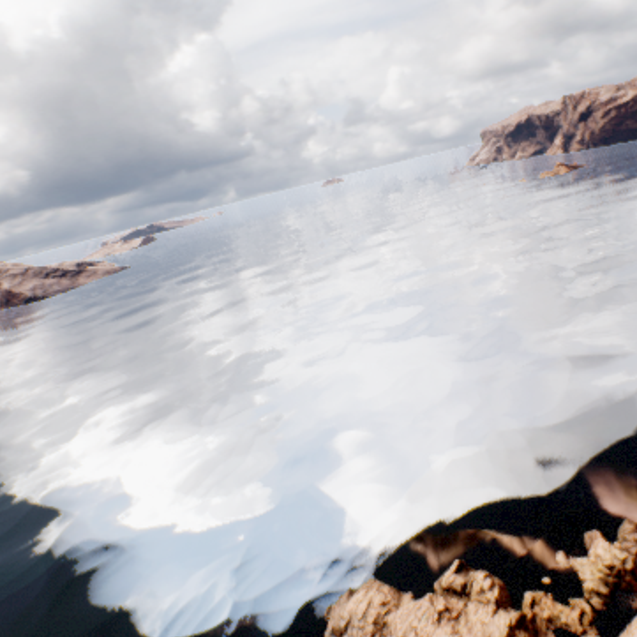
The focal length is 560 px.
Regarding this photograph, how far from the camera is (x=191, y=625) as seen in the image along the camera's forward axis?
19.4m

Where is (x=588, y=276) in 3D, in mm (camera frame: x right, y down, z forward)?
(20668, -3252, 41036)

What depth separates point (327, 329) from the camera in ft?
153

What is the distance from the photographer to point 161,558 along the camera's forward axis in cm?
2340

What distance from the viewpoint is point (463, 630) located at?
15.0m

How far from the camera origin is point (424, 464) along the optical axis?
78.2 ft

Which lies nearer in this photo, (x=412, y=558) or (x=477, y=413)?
(x=412, y=558)

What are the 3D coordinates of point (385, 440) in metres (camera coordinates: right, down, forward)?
(3.25, 5.56, 26.81)

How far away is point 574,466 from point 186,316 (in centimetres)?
5274

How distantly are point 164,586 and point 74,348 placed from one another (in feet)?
164

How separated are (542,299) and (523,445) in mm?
19054

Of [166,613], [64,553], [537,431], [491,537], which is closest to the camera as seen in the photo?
[491,537]

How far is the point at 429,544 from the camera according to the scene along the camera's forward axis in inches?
761

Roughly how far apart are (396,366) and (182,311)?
41793mm

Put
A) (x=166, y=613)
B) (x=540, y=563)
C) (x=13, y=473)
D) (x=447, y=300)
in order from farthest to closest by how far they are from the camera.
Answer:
1. (x=447, y=300)
2. (x=13, y=473)
3. (x=166, y=613)
4. (x=540, y=563)

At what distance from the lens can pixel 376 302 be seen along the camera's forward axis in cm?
5023

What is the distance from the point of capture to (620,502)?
1835 centimetres

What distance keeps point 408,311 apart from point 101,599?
2937 cm

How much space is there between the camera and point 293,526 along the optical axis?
22627 millimetres

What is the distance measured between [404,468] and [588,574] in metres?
9.04

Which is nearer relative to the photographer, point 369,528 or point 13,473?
point 369,528

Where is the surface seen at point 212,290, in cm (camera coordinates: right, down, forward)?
(-1423, -424, 8006)

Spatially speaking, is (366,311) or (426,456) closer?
(426,456)
